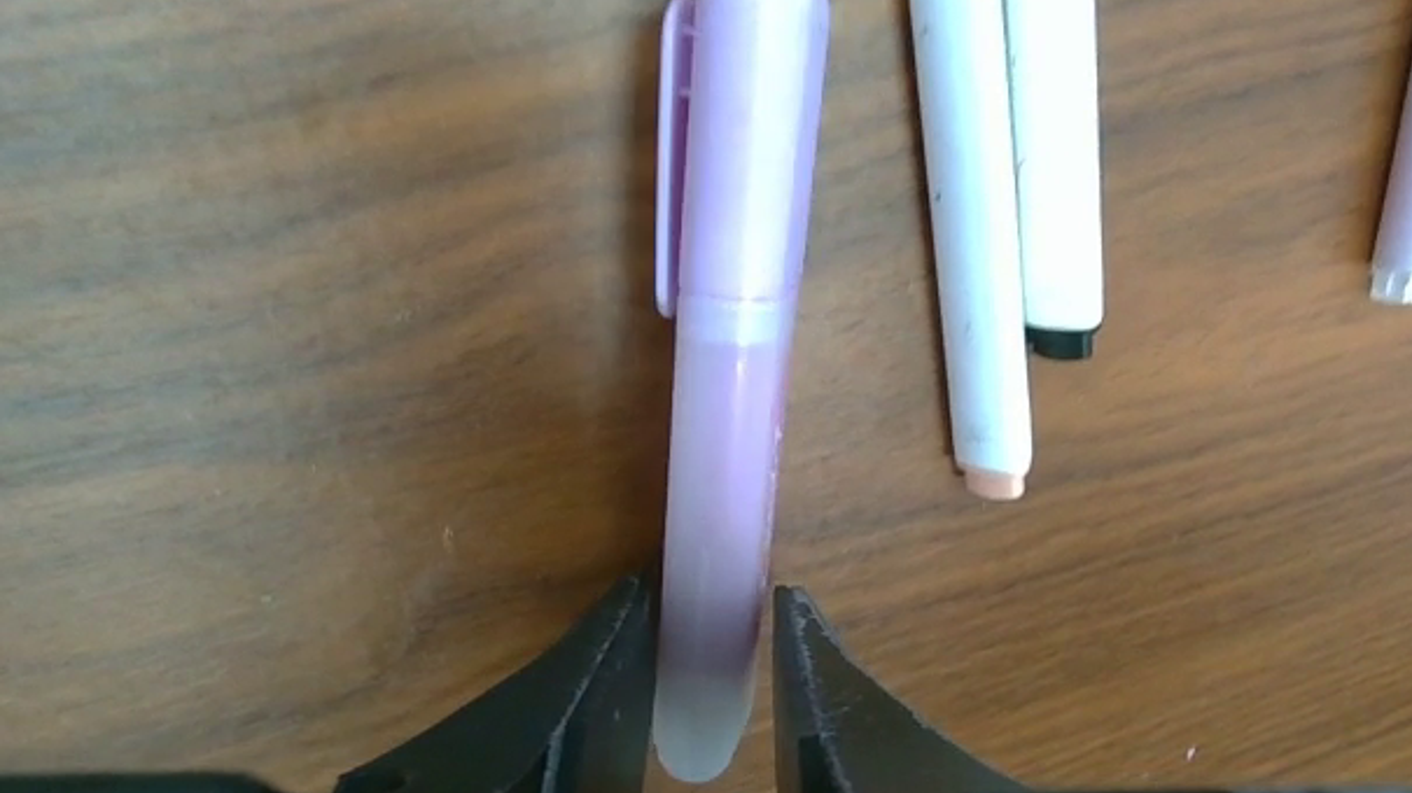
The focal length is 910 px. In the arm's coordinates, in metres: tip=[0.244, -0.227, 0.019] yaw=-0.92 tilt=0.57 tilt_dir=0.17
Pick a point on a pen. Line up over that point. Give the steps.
Pen: pixel (743, 54)
Spot straight below the gripper: (711, 603)
Gap right in the image ~ 0.000 m
Gap up in the image ~ 0.081 m
Image right, in the arm's axes = (cos(yaw), sin(yaw)) = (cos(-0.92), sin(-0.92)) = (0.606, -0.796)
Image up, in the arm's axes = (-sin(yaw), cos(yaw)) = (0.796, 0.606)
Move = gap right * image right + gap up * image up = 0.000 * (0.606, -0.796) + 0.081 * (0.796, 0.606) = (0.064, 0.049) m
Target = tip + move = (0.244, -0.227) + (0.064, 0.049) = (0.308, -0.178) m
Length of the move = sqrt(0.064**2 + 0.049**2) = 0.081 m
Already lined up (within 0.02 m)? 0.081 >= 0.02, so no
